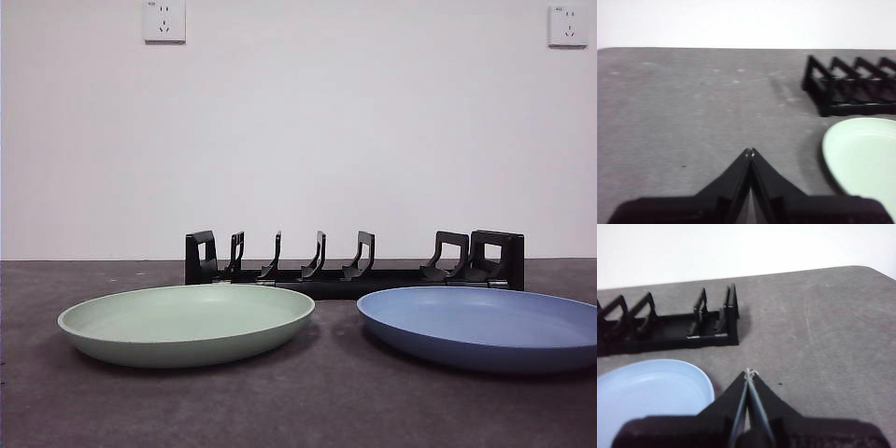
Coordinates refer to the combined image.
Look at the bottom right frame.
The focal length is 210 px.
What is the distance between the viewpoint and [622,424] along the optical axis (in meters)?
0.256

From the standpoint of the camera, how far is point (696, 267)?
0.698m

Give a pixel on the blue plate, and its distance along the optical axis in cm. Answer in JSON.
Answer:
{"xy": [649, 392], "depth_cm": 30.0}

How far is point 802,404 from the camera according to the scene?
0.854ft

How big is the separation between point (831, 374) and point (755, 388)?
0.227 m

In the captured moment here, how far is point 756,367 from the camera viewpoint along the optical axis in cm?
32.4

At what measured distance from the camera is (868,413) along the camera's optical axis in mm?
242

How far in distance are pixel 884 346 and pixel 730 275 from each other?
523mm

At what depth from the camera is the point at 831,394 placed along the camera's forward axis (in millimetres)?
269

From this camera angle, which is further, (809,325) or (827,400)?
(809,325)

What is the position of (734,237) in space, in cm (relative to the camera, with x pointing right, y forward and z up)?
(-4.7, 65.8, 30.6)

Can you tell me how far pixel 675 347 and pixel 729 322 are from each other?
11.3 centimetres

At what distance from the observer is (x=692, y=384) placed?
11.97 inches

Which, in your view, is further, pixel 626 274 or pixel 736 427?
pixel 626 274

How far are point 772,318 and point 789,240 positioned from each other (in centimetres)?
34.9

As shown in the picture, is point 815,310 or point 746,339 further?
point 815,310

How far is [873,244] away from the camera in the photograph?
0.682m

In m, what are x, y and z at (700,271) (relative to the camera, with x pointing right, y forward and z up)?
(-0.165, 0.707, 0.213)
